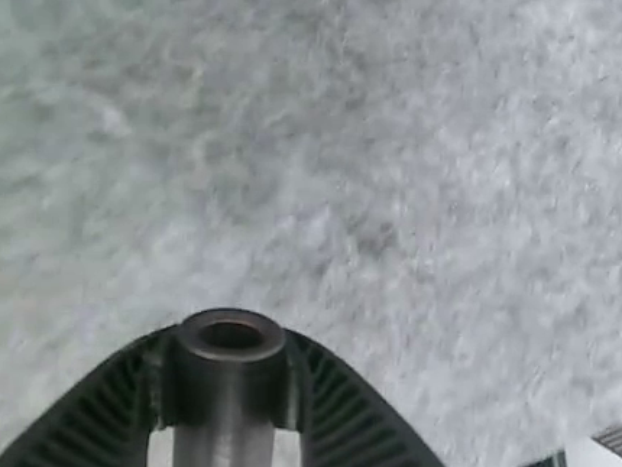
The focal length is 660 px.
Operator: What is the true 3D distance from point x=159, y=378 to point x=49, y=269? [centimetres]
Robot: I'd say 9.3 cm.
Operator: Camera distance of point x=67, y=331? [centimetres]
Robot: I'd say 19.7 cm.
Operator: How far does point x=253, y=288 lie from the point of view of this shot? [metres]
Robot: 0.216 m from the camera.
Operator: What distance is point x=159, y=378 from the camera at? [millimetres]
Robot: 114 mm from the camera.
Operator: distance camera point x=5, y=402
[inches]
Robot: Its depth is about 7.6 in.
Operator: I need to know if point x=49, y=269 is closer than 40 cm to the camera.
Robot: yes
